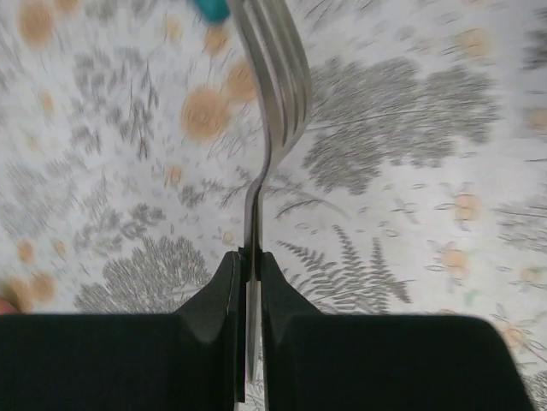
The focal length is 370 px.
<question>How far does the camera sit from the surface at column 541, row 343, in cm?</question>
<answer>Roughly 23.0 cm from the viewpoint.</answer>
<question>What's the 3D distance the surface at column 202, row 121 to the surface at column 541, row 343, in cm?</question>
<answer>Best guess: 26.8 cm.</answer>
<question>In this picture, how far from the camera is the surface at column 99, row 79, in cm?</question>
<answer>29.7 cm.</answer>
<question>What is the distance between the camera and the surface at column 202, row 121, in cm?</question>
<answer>27.5 cm, roughly.</answer>
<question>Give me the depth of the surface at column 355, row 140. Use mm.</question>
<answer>246 mm, roughly.</answer>
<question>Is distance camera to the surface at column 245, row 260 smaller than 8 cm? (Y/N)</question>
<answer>N</answer>
